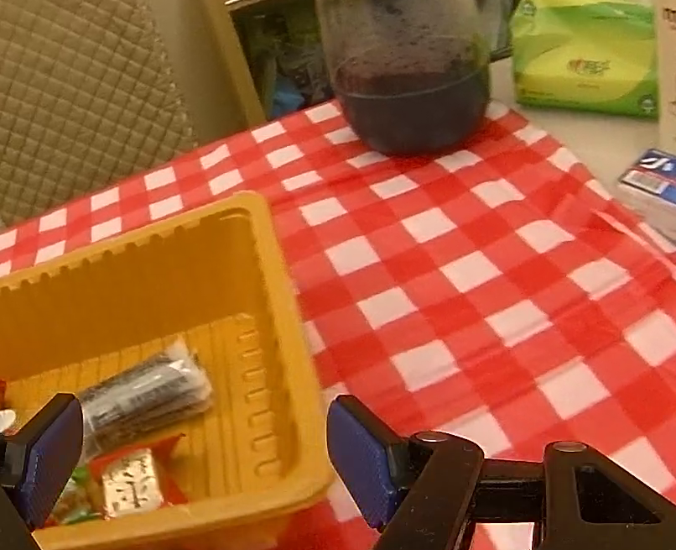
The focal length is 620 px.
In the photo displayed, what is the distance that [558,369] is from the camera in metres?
0.290

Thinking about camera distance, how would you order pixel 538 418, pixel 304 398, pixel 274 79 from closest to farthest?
pixel 304 398, pixel 538 418, pixel 274 79

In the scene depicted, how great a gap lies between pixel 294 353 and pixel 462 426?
0.293 ft

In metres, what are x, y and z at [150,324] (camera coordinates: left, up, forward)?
(0.113, -0.031, 0.369)

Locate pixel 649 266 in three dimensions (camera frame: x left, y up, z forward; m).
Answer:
(-0.174, 0.003, 0.316)

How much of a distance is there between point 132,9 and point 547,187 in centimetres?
86.0

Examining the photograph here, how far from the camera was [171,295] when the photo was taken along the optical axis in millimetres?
365

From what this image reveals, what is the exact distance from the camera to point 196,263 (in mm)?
361

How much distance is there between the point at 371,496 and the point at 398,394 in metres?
0.201

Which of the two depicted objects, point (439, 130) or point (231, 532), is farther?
point (439, 130)

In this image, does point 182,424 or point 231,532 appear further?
point 182,424

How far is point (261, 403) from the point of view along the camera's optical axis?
0.318 metres

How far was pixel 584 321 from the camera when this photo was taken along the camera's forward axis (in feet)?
1.011

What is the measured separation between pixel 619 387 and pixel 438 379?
0.090 meters

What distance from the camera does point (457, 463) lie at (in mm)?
91

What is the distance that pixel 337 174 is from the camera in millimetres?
482

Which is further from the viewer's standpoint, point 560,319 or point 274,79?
point 274,79

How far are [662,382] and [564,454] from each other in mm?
215

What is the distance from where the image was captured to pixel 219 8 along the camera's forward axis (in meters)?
0.901

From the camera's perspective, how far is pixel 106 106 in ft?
3.409

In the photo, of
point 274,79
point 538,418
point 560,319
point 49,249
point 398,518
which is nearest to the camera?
point 398,518

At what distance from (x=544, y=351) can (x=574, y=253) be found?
75mm

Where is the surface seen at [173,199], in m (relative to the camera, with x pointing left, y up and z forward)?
(0.138, 0.064, 0.515)
